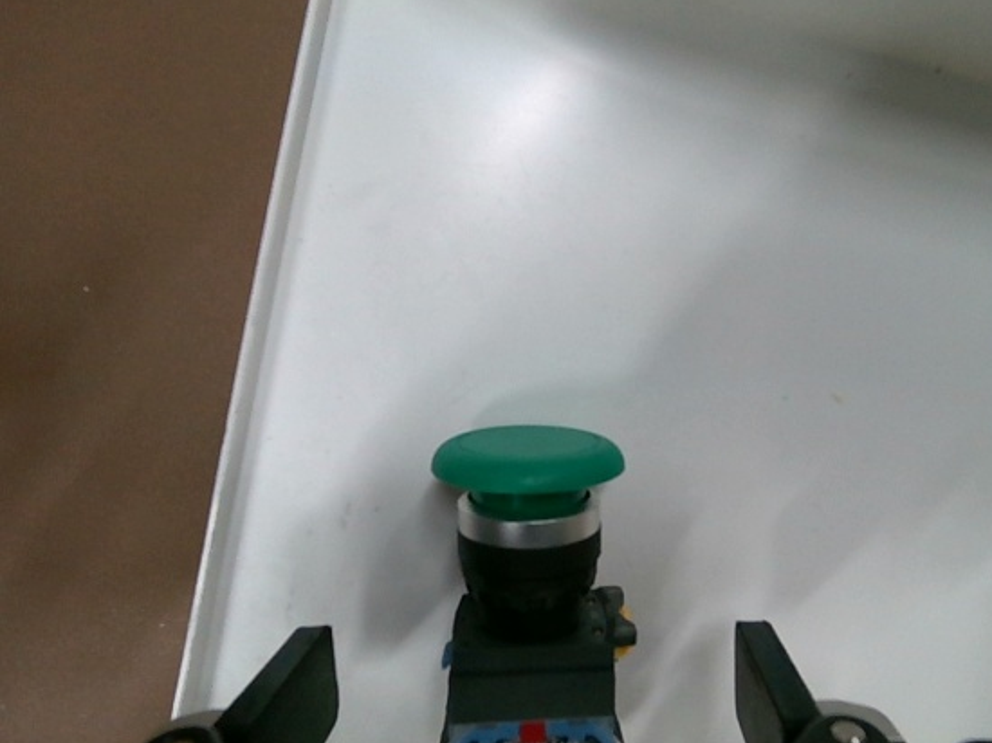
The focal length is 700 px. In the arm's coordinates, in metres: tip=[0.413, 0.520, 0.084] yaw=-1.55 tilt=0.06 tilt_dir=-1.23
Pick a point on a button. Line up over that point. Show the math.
Button: pixel (527, 617)
Going straight down, the gripper lands at: (535, 639)
Error right in the picture ≈ -0.002 m
Error up in the picture ≈ 0.005 m
Picture right, in the arm's axes = (cos(yaw), sin(yaw)) = (cos(-1.55), sin(-1.55)) = (0.021, -1.000)
Picture up, in the arm's axes = (-sin(yaw), cos(yaw)) = (1.000, 0.021)
Move = error right × picture right + error up × picture up = -0.002 × (0.021, -1.000) + 0.005 × (1.000, 0.021) = (0.005, 0.002) m
New position = tip + move = (0.413, 0.520) + (0.005, 0.002) = (0.418, 0.522) m
Length of the move = √(0.005² + 0.002²) = 0.005 m
Lined up before the move (within 0.02 m)? 0.005 < 0.02, so yes
